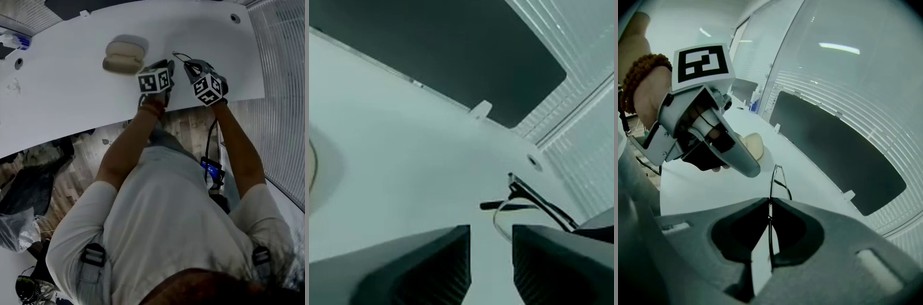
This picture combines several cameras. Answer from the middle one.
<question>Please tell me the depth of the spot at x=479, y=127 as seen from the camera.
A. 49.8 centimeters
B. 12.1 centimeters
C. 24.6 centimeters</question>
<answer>A. 49.8 centimeters</answer>
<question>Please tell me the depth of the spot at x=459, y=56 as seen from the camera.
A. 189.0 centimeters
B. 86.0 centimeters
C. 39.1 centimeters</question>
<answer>C. 39.1 centimeters</answer>
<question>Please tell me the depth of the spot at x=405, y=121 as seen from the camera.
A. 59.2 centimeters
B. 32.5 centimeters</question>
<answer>B. 32.5 centimeters</answer>
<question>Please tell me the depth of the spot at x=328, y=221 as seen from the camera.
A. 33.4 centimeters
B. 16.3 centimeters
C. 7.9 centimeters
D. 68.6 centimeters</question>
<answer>B. 16.3 centimeters</answer>
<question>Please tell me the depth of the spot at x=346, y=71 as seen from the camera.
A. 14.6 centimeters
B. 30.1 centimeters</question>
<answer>B. 30.1 centimeters</answer>
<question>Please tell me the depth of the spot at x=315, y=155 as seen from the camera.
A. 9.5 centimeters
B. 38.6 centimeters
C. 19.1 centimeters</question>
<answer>C. 19.1 centimeters</answer>
